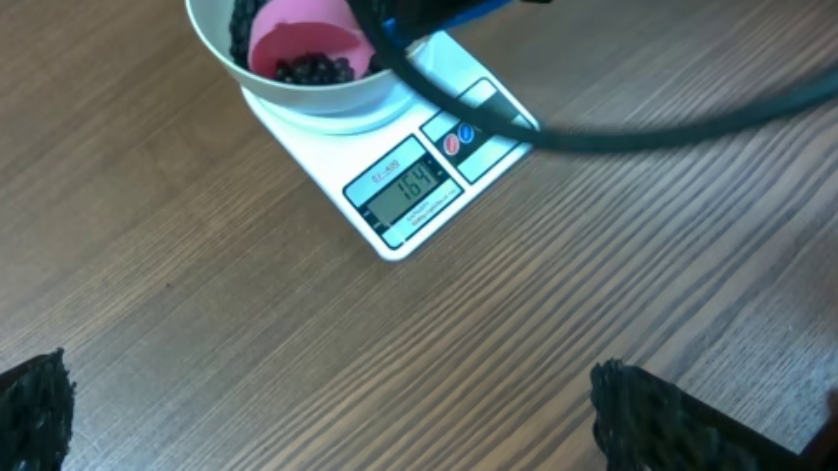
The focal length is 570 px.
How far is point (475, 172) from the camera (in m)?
0.396
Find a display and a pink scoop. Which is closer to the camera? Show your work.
Display: at (416, 181), depth ≈ 39.2 cm
Pink scoop: at (303, 23), depth ≈ 32.7 cm
Comparison: 32.7 < 39.2
Answer: pink scoop
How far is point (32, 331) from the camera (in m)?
0.378
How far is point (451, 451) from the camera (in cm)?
35.0
